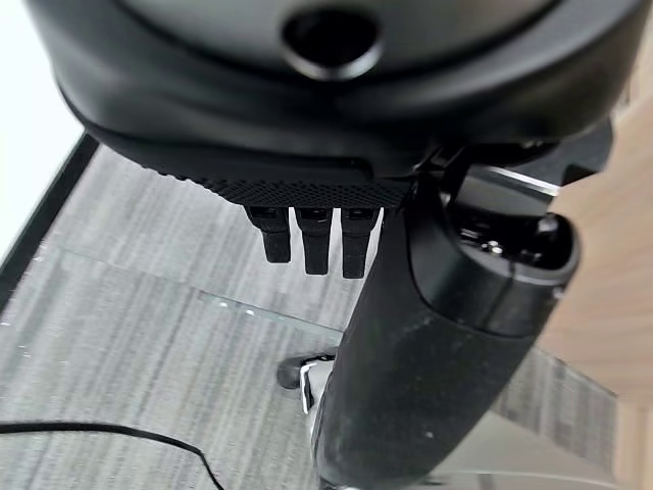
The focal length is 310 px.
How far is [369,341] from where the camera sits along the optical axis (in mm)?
78

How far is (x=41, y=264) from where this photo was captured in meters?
0.57

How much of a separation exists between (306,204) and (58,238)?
0.73 m

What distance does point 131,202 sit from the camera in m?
0.62

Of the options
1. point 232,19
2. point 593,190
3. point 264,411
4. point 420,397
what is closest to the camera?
point 232,19

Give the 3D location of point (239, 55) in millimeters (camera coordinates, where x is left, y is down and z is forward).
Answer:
(14, -28, 43)

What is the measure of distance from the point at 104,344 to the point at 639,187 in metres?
0.74

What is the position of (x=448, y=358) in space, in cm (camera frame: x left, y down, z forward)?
(-2.2, 2.1, 6.4)

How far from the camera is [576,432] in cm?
57.2

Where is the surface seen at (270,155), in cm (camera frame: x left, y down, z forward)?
(1.3, -1.8, 5.6)

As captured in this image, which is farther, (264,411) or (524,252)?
(264,411)

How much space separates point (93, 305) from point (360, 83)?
0.69m

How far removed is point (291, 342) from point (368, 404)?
508mm

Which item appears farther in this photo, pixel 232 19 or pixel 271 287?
pixel 271 287

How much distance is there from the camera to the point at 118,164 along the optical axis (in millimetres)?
637

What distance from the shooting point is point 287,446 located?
1.711ft

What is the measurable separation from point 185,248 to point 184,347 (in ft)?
0.61

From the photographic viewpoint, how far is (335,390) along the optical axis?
0.10 m

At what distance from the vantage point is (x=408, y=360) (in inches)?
2.73

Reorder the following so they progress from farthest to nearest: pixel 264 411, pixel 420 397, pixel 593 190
pixel 264 411 → pixel 593 190 → pixel 420 397

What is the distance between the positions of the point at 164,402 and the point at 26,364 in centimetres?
25.1

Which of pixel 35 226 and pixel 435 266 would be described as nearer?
pixel 435 266

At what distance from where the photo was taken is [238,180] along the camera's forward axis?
0.07 m
